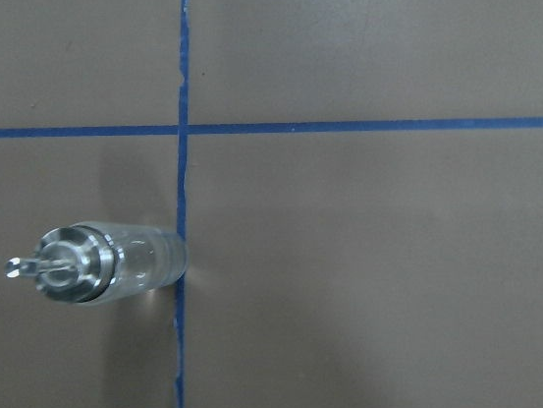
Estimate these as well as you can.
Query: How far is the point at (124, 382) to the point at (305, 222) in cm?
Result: 24.6 centimeters
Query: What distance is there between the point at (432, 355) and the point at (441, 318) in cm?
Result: 3.6 centimeters
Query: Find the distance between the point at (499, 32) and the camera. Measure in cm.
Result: 43.9 centimeters
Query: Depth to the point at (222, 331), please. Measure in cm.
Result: 45.2 centimeters
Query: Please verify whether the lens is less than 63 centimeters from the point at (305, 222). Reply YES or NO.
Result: YES
